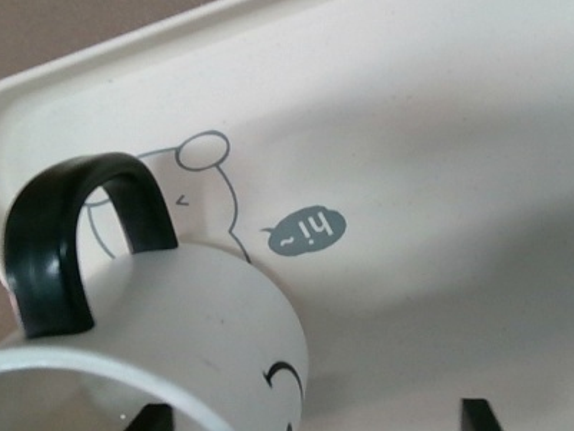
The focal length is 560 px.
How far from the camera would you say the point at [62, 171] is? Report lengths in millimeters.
142 mm
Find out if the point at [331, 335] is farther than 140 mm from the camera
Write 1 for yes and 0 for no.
1
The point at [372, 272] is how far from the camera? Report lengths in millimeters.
196 mm
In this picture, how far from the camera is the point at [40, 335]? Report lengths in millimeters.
132 mm
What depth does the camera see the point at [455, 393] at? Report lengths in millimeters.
204 mm
